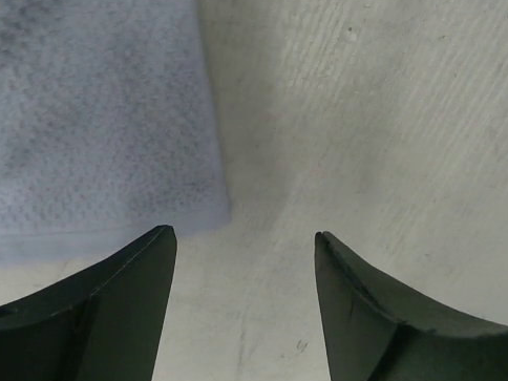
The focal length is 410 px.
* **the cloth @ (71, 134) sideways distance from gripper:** 6 cm to the left
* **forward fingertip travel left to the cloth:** 3 cm
